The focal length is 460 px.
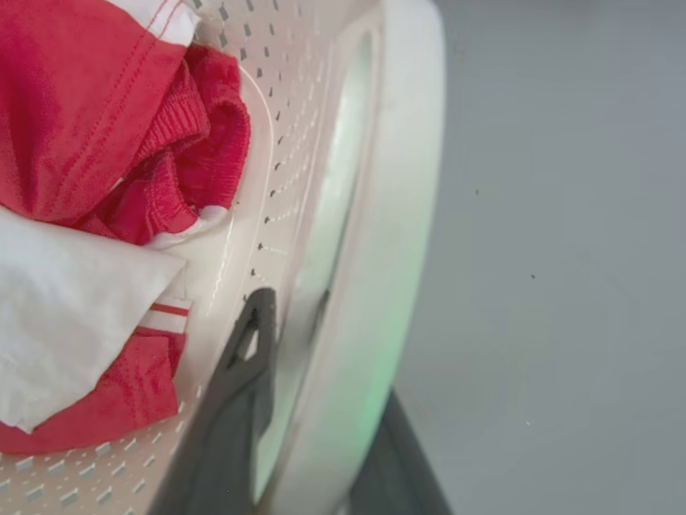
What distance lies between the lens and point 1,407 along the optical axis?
0.169 m

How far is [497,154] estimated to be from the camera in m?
0.267

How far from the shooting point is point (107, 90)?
182 millimetres

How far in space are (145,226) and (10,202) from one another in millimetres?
62

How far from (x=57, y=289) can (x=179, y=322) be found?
60mm

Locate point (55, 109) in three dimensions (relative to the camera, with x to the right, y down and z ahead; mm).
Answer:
(-118, -62, 177)

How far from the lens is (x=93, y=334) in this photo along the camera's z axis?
19.1cm

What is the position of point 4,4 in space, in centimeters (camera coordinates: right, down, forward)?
(-13.8, -10.4, 17.2)

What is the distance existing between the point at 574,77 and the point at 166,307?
10.23 inches

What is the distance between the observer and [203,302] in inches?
9.23

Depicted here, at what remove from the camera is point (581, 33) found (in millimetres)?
281

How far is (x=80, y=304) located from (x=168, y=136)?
8.5cm

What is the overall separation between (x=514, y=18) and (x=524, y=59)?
0.025 m

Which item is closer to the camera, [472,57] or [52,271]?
[52,271]

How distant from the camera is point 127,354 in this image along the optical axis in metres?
0.199

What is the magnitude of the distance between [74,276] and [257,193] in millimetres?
98

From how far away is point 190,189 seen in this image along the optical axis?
0.231 metres

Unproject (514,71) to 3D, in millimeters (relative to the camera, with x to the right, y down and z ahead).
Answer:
(97, -106, 275)

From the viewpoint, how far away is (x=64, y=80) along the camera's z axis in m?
0.177

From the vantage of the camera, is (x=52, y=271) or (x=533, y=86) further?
(x=533, y=86)
